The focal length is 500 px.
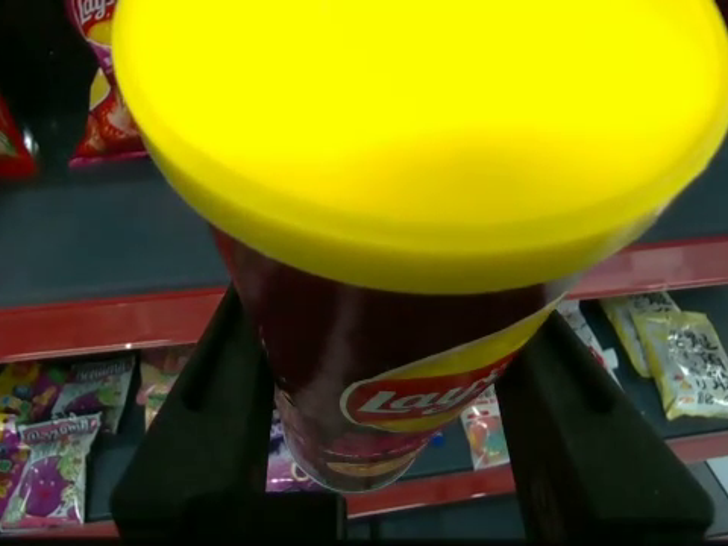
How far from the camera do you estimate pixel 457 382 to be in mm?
72

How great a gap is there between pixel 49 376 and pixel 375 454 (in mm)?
818

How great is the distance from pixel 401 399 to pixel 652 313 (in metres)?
0.910

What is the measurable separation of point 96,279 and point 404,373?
34.2 centimetres

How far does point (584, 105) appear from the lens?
48mm

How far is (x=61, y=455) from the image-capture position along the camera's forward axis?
0.634 meters

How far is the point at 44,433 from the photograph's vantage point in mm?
652

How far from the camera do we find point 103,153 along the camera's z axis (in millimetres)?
452

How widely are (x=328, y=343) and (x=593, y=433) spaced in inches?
1.67

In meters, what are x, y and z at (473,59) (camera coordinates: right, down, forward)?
(0.011, -0.021, 0.050)

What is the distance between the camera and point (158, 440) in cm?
7.0

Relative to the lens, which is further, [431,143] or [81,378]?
[81,378]

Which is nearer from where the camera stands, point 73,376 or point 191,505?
point 191,505

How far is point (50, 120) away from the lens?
1.658 feet

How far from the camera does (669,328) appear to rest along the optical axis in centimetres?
82.8

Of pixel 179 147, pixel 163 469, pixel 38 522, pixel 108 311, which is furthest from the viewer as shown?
pixel 38 522

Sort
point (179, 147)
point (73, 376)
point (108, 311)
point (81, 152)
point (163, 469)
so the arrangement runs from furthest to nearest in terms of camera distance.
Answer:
point (73, 376)
point (81, 152)
point (108, 311)
point (163, 469)
point (179, 147)

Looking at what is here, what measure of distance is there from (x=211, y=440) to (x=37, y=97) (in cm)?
57.7

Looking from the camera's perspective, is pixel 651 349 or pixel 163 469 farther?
pixel 651 349

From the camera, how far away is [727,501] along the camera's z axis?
104.4cm

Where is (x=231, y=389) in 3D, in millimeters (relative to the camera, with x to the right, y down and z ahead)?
(-21, 19, 79)

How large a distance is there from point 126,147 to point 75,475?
17.54 inches

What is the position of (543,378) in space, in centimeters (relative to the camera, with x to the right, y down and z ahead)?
(2.9, 1.7, 8.2)
